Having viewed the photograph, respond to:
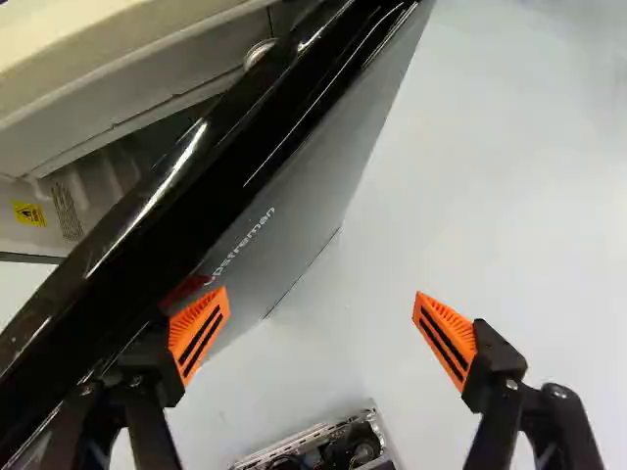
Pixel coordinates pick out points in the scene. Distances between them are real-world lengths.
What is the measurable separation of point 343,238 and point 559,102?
1.181 m

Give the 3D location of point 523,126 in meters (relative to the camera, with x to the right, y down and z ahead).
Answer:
(0.874, -0.517, 1.007)

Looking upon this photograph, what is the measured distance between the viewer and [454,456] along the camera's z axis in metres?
0.793

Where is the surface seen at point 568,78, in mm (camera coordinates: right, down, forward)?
(1151, -782, 1049)

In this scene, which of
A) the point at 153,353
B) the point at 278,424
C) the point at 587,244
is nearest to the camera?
the point at 153,353

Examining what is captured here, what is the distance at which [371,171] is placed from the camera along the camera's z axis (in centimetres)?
97.3

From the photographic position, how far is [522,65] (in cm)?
105.3

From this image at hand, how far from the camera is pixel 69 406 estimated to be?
8.9cm

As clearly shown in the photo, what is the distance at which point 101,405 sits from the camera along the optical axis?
97 millimetres

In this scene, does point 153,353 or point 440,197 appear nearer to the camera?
point 153,353

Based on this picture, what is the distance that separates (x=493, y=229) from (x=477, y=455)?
1.075 m

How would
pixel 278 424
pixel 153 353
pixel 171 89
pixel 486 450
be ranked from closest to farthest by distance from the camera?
pixel 486 450 < pixel 153 353 < pixel 171 89 < pixel 278 424

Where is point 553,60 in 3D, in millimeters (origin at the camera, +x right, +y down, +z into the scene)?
(1089, -878, 1061)

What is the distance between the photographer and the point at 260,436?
79.1 cm

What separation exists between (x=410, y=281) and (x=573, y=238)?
710mm

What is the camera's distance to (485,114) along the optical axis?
1012 mm

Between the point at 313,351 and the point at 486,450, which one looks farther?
the point at 313,351

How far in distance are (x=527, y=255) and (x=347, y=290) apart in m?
0.735

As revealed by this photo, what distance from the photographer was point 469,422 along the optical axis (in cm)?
81.5

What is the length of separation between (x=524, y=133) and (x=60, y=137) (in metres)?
1.424

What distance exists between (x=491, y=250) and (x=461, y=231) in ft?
0.443

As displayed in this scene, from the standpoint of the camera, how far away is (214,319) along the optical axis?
15.9cm
